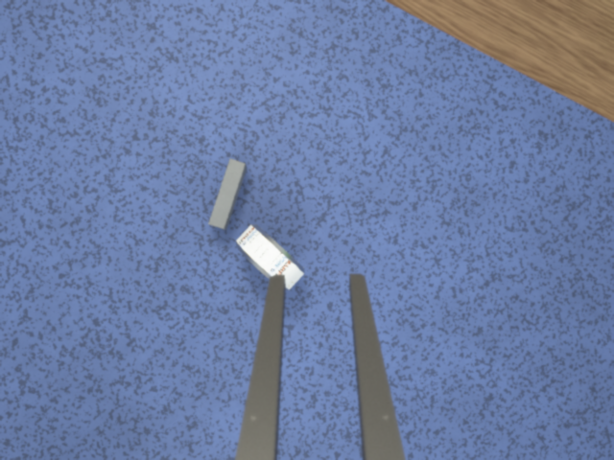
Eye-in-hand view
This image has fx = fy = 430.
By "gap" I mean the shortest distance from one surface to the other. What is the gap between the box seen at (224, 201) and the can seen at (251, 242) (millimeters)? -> 20
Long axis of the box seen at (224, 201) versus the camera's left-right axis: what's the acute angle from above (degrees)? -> 72
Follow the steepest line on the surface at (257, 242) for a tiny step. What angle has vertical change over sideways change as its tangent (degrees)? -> 33
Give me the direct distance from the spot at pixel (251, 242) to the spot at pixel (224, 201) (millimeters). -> 70
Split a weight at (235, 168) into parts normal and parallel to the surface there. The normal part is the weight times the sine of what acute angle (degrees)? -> 90
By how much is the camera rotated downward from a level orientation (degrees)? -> 85
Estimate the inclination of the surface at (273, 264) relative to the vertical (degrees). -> 82
